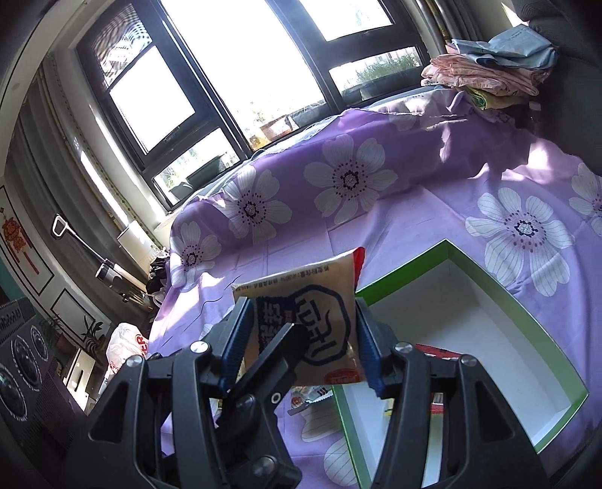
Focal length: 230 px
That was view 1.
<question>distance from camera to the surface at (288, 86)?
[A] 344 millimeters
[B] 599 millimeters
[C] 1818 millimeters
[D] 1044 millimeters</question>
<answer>[D]</answer>
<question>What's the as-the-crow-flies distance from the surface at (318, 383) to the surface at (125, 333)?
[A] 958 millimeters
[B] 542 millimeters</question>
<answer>[A]</answer>
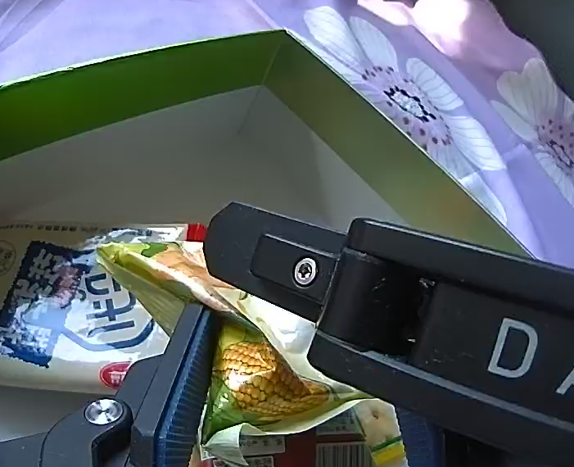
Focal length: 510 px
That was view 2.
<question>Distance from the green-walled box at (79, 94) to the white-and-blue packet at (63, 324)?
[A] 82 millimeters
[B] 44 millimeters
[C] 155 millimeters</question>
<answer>[A]</answer>
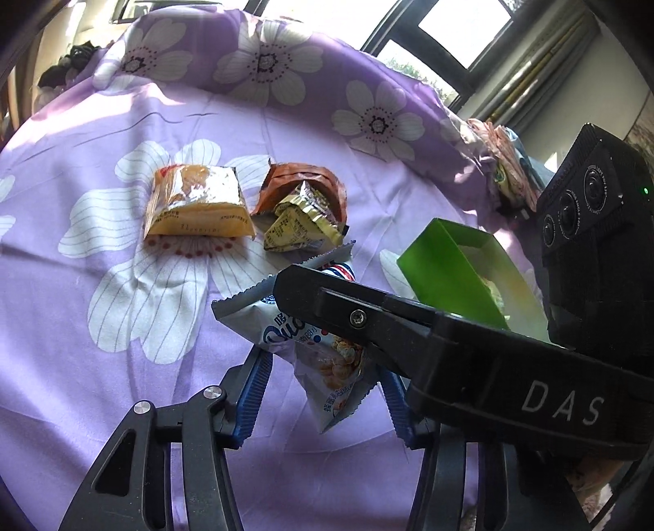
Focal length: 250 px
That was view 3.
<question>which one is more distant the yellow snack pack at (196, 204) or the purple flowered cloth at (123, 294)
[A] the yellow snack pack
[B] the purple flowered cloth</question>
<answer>[A]</answer>
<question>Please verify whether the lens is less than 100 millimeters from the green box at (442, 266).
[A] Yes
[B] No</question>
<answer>[B]</answer>
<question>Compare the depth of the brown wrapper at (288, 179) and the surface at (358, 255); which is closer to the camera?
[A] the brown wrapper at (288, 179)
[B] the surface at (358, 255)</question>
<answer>[A]</answer>
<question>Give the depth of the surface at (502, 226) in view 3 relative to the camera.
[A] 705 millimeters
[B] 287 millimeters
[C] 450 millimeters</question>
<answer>[A]</answer>
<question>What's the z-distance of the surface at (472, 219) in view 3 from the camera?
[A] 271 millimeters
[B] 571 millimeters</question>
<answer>[B]</answer>
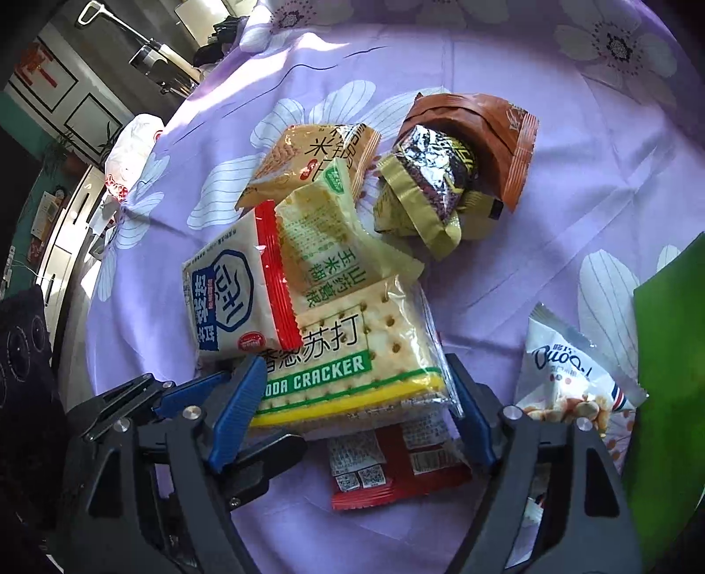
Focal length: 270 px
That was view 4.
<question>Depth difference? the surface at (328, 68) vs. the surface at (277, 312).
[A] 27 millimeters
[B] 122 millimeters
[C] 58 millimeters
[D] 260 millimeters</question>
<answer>[B]</answer>
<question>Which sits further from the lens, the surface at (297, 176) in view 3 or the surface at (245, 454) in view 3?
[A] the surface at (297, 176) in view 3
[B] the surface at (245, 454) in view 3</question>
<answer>[A]</answer>
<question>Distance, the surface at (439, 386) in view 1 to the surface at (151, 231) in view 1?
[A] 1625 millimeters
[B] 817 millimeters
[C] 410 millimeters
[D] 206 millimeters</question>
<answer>[A]</answer>
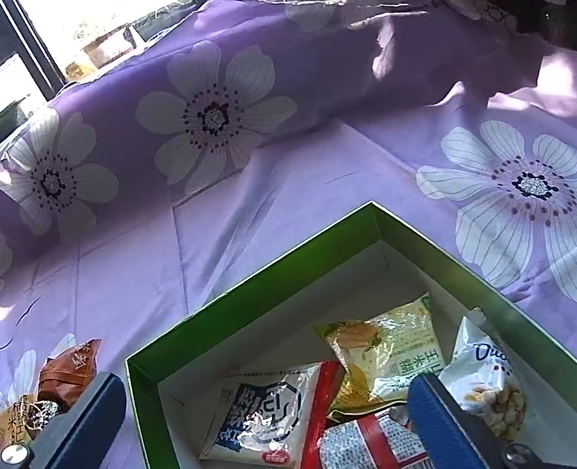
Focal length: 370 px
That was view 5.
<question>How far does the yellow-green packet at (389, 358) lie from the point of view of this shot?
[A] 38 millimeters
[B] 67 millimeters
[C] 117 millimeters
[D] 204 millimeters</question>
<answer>[D]</answer>
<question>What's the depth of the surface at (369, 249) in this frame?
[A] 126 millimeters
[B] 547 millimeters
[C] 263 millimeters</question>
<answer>[C]</answer>
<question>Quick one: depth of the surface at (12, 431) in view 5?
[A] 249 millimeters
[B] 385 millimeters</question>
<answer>[A]</answer>
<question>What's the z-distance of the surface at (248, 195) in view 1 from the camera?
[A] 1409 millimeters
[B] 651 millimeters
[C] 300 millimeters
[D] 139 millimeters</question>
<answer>[B]</answer>
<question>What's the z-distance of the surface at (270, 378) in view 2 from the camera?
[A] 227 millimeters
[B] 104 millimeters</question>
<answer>[B]</answer>
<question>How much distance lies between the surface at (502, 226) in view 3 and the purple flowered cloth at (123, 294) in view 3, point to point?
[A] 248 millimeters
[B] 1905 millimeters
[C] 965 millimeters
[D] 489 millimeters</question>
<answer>[C]</answer>
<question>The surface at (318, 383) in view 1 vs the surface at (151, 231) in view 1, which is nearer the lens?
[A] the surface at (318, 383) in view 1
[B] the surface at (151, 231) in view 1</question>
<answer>[A]</answer>
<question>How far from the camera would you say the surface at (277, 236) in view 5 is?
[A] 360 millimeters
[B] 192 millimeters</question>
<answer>[A]</answer>
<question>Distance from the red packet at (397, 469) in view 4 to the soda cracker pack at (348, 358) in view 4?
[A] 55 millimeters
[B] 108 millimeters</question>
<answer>[A]</answer>
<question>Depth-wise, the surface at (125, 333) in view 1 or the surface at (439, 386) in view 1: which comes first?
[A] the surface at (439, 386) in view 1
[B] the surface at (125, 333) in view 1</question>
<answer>[A]</answer>
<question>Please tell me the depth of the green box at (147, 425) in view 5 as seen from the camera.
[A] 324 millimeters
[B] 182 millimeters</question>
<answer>[B]</answer>
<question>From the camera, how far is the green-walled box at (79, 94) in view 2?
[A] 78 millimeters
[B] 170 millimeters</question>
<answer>[B]</answer>
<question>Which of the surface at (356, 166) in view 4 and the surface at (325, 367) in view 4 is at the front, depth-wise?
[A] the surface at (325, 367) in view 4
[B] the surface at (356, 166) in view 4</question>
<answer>[A]</answer>
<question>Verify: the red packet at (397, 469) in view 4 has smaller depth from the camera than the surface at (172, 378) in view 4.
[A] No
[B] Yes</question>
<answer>[B]</answer>
